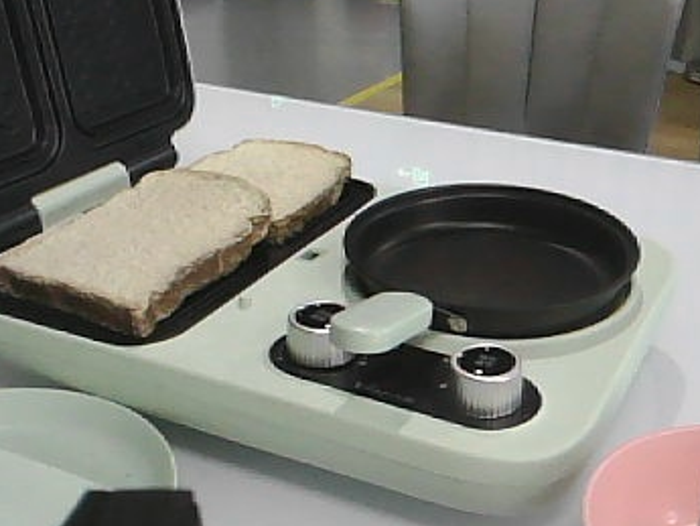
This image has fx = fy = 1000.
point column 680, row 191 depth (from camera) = 82.3 cm
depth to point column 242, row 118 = 100.2 cm
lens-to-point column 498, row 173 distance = 86.4 cm
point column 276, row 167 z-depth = 67.8 cm
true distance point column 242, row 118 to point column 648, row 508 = 68.3 cm
